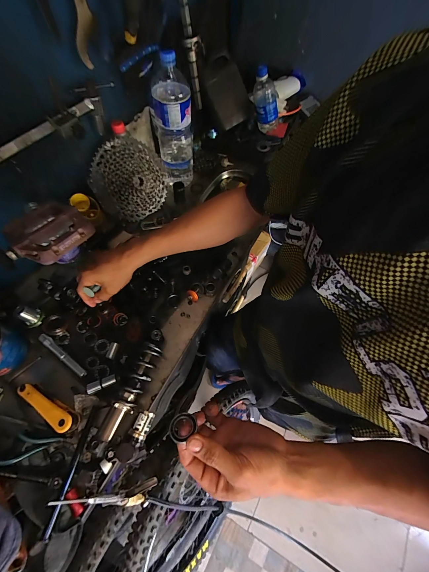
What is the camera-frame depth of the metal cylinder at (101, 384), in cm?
49.8
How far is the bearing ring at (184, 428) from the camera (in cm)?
28.6
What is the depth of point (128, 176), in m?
0.619
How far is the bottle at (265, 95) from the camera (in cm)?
75.0
